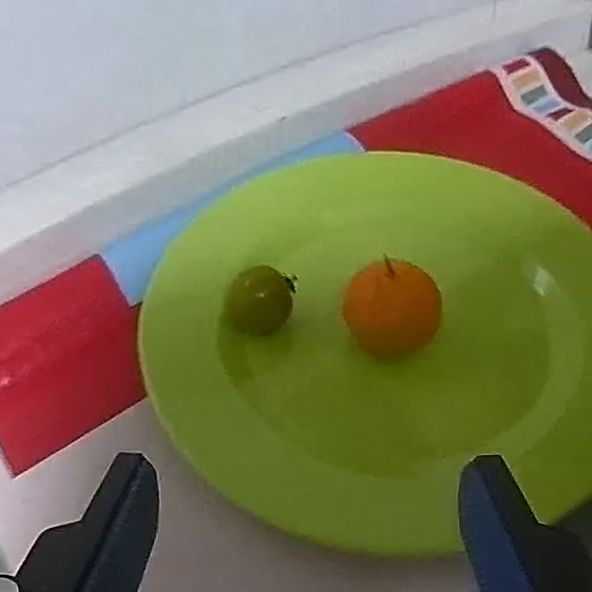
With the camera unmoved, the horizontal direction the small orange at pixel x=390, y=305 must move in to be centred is left.
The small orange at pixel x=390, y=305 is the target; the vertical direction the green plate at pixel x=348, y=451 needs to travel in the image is up.
